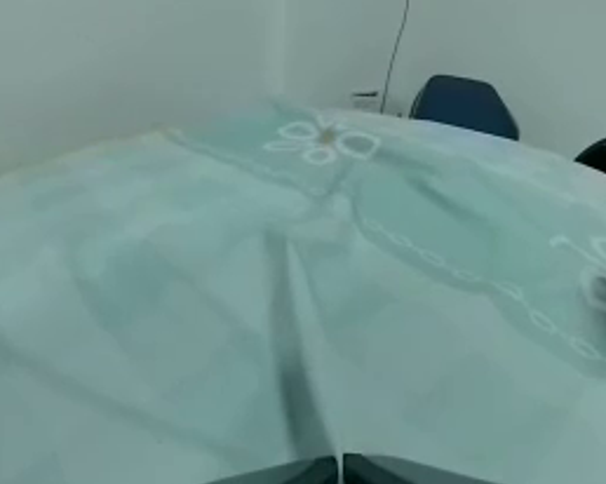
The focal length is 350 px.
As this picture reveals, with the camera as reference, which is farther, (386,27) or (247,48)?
(386,27)

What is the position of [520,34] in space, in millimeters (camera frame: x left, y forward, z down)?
(-900, 1275, -916)

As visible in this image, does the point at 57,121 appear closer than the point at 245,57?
Yes

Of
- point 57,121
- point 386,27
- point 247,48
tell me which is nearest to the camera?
point 57,121

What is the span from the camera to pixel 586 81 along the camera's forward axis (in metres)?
1.198

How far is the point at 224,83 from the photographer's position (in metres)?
1.039

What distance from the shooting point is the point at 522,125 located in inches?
55.25

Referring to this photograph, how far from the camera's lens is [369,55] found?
144.4cm

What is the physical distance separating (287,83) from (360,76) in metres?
0.396

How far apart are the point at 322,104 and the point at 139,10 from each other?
31.19 inches

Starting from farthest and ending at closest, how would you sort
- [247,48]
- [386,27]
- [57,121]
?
[386,27]
[247,48]
[57,121]

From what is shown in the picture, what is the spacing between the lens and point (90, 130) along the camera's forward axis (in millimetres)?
745

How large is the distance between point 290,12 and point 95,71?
70.0 centimetres

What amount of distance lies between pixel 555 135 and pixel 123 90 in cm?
162.8

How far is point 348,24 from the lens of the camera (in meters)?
1.298

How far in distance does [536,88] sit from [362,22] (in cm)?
78.9

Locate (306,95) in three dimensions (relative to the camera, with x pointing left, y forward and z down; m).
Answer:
(-0.009, 1.310, -0.555)

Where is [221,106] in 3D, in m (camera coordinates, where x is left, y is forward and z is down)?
(0.247, 1.060, -0.414)

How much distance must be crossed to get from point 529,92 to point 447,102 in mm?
500

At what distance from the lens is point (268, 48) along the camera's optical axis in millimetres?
1138

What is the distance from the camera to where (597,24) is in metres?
1.084

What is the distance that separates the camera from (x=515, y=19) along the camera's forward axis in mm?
1261
